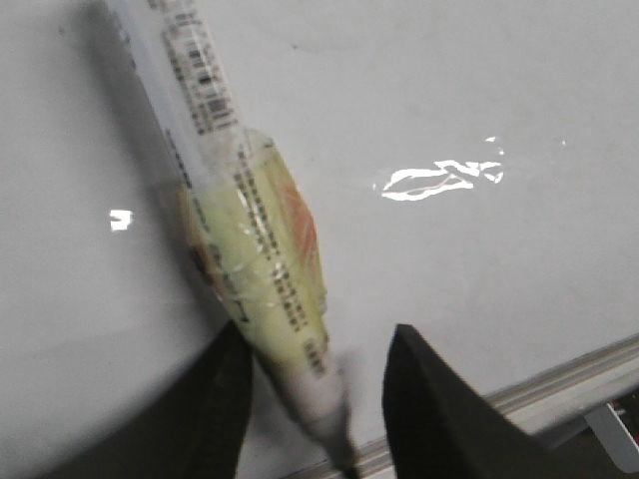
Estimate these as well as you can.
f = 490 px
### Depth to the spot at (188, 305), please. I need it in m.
0.109 m

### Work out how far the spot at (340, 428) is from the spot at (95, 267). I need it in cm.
6.8 cm

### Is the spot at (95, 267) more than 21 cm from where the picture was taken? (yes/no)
No

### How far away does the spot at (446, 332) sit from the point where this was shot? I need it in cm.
14.2 cm

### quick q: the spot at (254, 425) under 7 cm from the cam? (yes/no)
No

